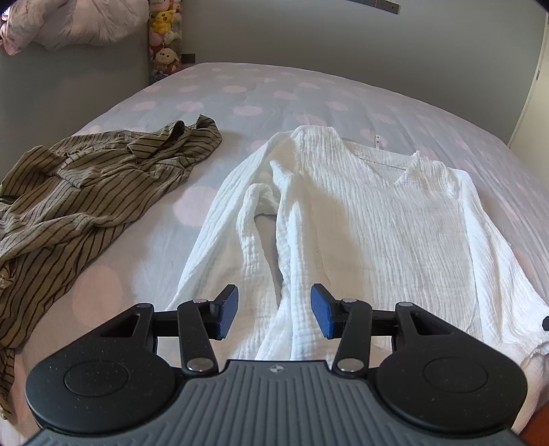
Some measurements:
Q1. Which of these two is further from the camera: the crumpled olive striped garment at (79, 192), the white crinkled V-neck shirt at (395, 220)? Answer in a sentence.
A1. The white crinkled V-neck shirt lies farther out.

Q2. Estimate depth: the spot at pixel (108, 276). [cm] A rough figure will do. Answer in a sentence.
A2. I'd estimate 24 cm.

Q3. How far away does the spot at pixel (470, 164) sit from the point where this was shot in cm? A rough figure will do. Tell me briefly.
A3. About 56 cm.

Q4. Let me know the depth of the spot at pixel (110, 77). [cm] A rough figure will do. Tell me briefly.
A4. Close to 120 cm.

Q5. How far does the camera sit from the spot at pixel (268, 179) in cm? A rough figure will do. Tell me briefly.
A5. Roughly 36 cm.

